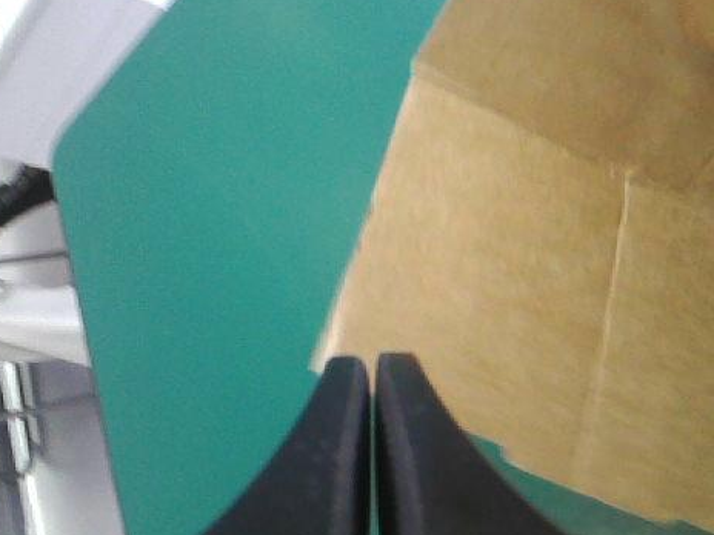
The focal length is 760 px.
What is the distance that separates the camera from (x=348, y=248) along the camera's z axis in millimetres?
422

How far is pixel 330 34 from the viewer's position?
0.46 meters

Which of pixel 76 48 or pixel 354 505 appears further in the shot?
pixel 76 48

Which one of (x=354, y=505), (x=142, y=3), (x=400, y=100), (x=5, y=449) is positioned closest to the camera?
(x=354, y=505)

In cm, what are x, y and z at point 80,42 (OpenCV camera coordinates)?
(-38.2, -31.3, 104.5)

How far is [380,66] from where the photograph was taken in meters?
0.43

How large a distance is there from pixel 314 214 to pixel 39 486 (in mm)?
1711

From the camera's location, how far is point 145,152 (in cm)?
55.9

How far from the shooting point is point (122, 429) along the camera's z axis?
1.692 ft

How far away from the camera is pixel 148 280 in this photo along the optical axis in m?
0.53

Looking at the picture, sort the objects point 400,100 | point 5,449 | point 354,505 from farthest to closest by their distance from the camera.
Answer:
point 5,449 → point 400,100 → point 354,505

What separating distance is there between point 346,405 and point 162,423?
16.48 inches

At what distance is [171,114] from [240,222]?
0.404 feet

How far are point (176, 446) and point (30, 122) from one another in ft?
2.59

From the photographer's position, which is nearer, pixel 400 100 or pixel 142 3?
pixel 400 100

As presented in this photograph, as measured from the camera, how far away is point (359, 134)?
0.43m

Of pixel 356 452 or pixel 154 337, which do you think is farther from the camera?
pixel 154 337

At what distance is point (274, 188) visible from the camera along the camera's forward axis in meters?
0.47

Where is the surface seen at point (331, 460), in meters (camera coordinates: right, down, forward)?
(-0.003, 0.021, 0.087)

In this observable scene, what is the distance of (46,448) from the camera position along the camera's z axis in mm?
1886

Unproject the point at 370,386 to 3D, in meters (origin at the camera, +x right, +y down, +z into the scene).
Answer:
(0.002, 0.017, 0.109)

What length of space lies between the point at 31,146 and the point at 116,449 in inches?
30.14
